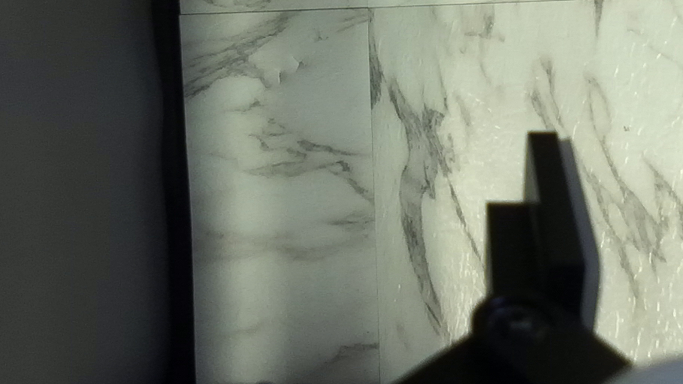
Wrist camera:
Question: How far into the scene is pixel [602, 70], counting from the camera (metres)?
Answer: 0.592 metres, roughly.

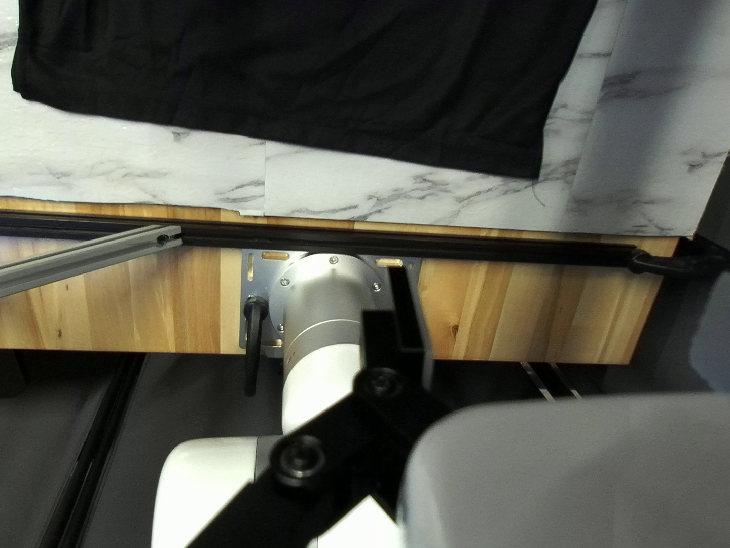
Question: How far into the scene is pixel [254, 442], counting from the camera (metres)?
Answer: 0.313 metres, roughly.

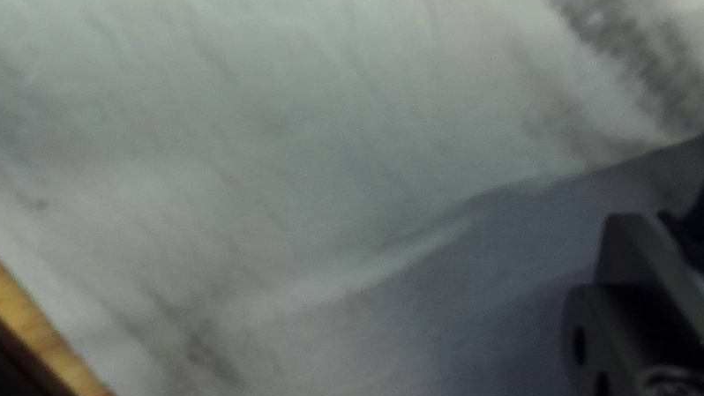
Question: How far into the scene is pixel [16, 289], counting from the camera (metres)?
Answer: 0.195 metres, roughly.

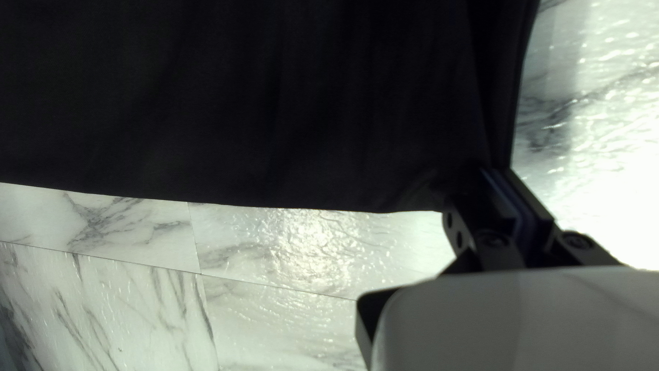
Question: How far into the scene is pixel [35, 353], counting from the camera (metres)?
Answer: 0.398 metres, roughly.

